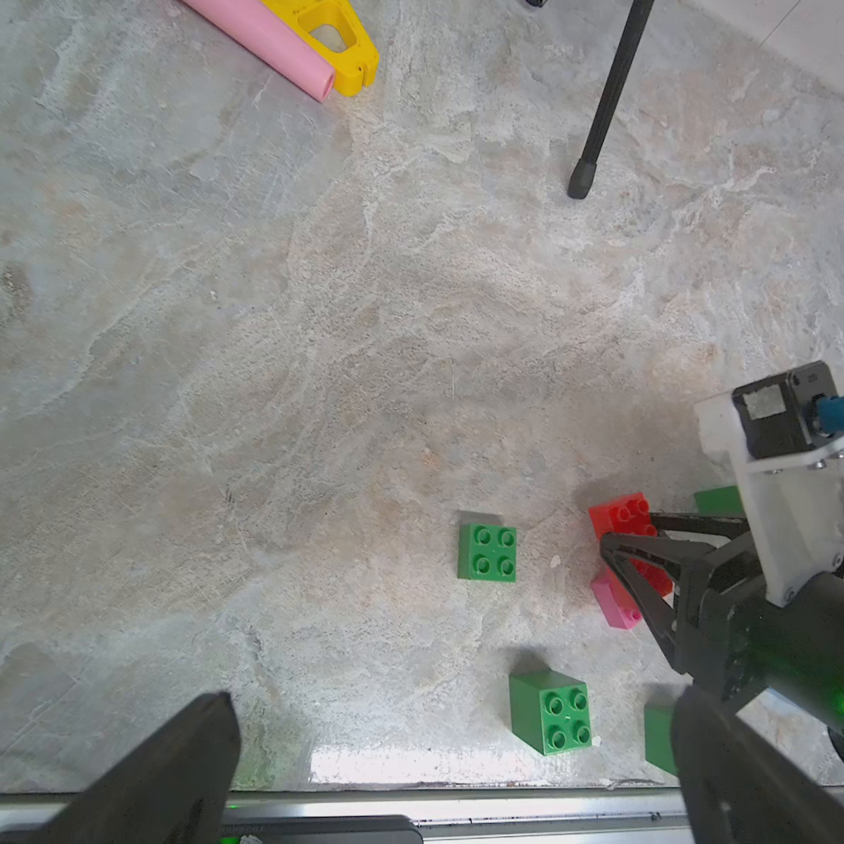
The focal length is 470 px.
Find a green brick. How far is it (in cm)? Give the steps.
Location: (547, 698)
Opposite edges: (511, 716), (588, 708)
Size in pixels = √((588 - 511)² + (716 - 708)²) = 77 px
Physical size ≈ 4.6 cm
Depth = focal length · physical size / size in pixels = 470 · 4.6 / 77 = 28.1 cm
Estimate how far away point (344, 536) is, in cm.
27.5
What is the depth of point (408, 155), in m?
0.341
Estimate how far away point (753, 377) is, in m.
0.416
